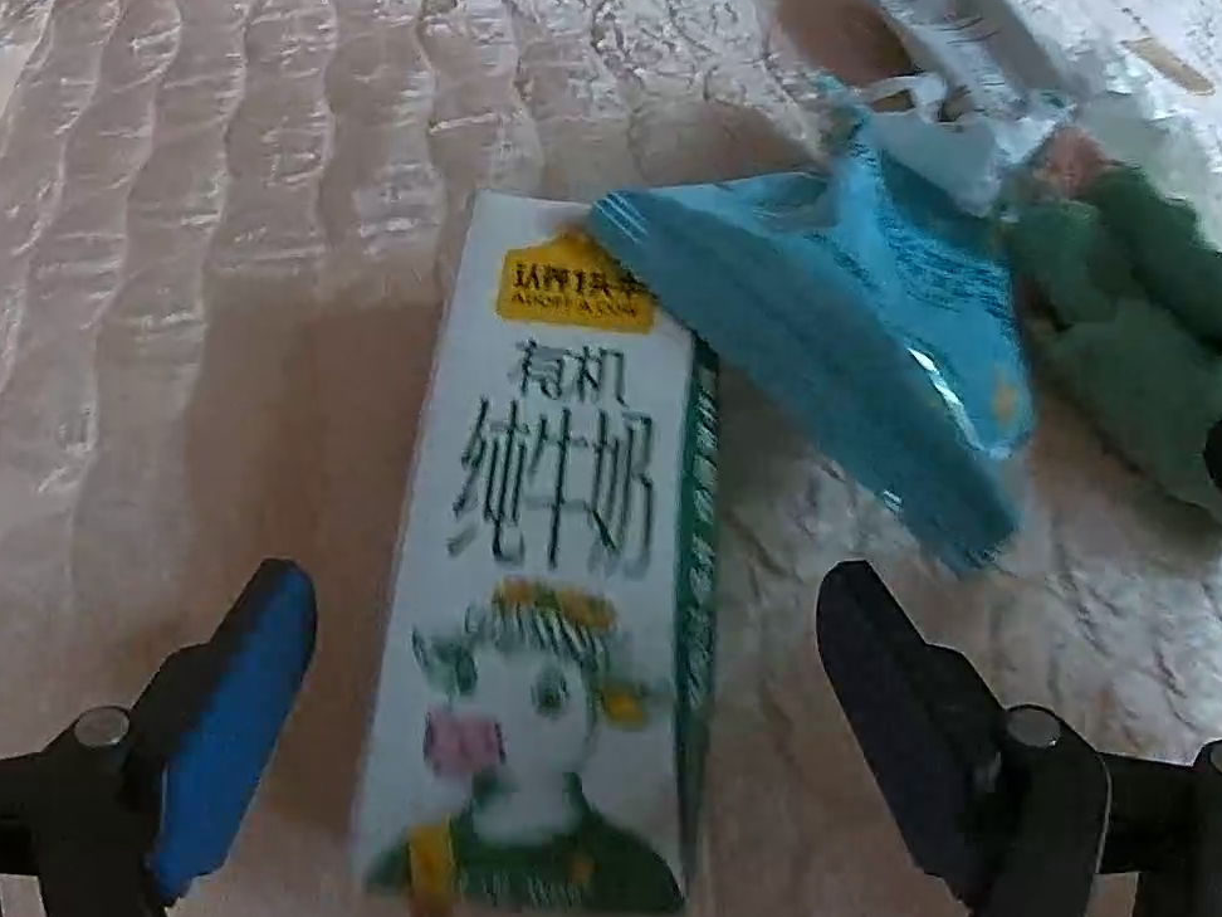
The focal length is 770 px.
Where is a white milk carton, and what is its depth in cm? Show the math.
Position in the image: (548, 575)
Edge pixels: (401, 536), (712, 581)
Span in pixels = √((712 - 401)² + (581 - 536)²) = 314 px
True span ≈ 4.6 cm
Depth = focal length × true span / span in pixels = 770 × 4.6 / 314 = 11.3 cm
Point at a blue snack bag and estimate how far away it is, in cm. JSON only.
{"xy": [827, 333], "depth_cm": 11.7}
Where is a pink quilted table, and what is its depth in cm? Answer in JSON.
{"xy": [58, 160], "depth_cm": 18.7}
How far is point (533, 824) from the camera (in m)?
0.092
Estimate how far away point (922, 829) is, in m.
0.068
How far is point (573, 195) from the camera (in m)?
0.191
